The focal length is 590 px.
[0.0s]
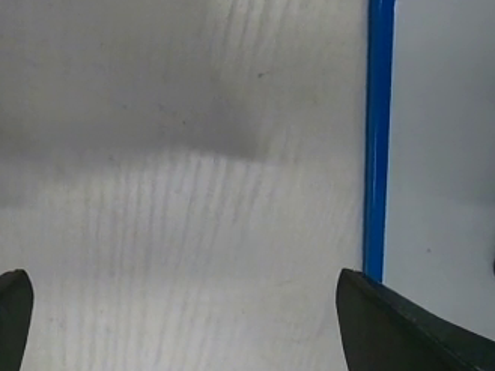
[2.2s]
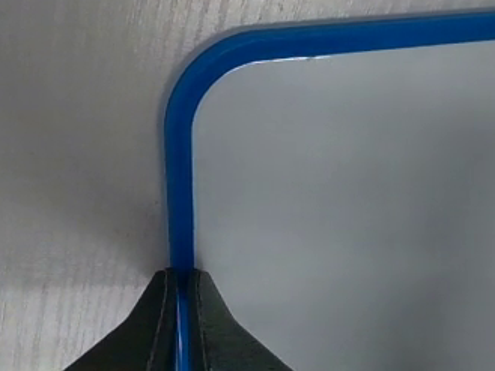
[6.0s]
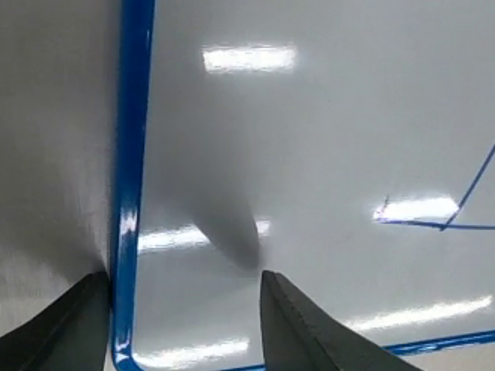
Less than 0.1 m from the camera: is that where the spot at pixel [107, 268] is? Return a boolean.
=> false
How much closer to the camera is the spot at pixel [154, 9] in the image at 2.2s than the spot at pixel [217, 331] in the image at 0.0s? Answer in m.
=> 0.084 m
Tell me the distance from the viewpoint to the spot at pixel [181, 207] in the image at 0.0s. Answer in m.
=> 0.178 m
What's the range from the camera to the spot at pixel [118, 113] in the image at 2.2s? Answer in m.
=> 0.125 m
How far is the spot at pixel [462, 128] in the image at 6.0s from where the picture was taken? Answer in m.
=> 0.152 m
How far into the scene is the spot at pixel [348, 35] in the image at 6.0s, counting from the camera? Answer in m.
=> 0.127 m
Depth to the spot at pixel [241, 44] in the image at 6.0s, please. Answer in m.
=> 0.120 m
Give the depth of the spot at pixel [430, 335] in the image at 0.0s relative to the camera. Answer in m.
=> 0.101 m
